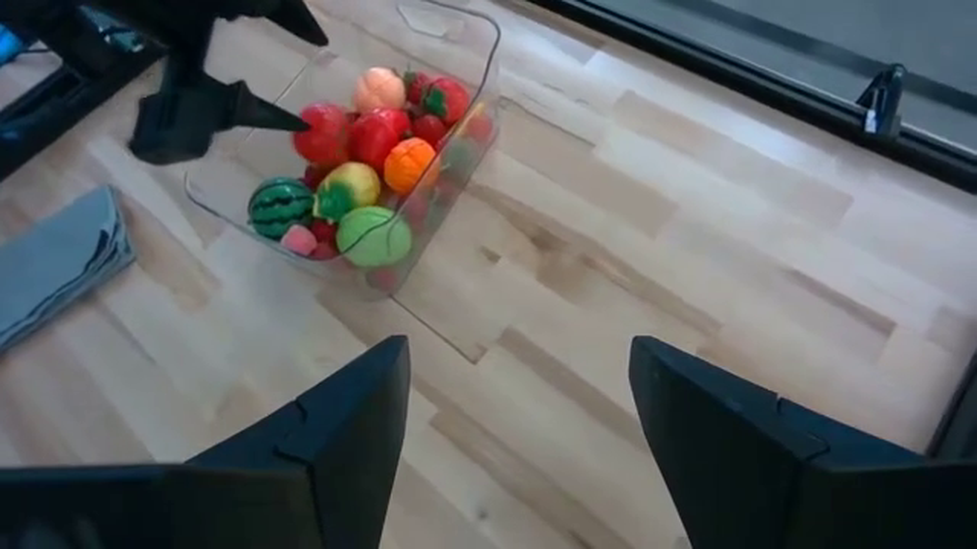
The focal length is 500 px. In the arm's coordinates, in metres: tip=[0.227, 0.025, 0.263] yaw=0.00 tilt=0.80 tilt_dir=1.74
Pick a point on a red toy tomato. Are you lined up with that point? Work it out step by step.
Red toy tomato: pixel (321, 142)
Where the gripper would land if it went straight down: (566, 454)
Offset right in the image ≈ -0.198 m
Offset up in the image ≈ 0.259 m
Image right, in the arm's axes = (cos(yaw), sin(yaw)) = (cos(0.00), sin(0.00)) = (1.000, 0.000)
Image up, in the arm's axes = (-sin(yaw), cos(yaw)) = (0.000, 1.000)
Move = offset right · image right + offset up · image up = -0.198 · (1.000, 0.000) + 0.259 · (0.000, 1.000) = (-0.198, 0.259) m
Target = tip + move = (0.227, 0.025) + (-0.198, 0.259) = (0.029, 0.284) m
Length of the move = √((-0.198)² + 0.259²) = 0.326 m
Lined up (within 0.02 m)? 0.326 ≥ 0.02, so no
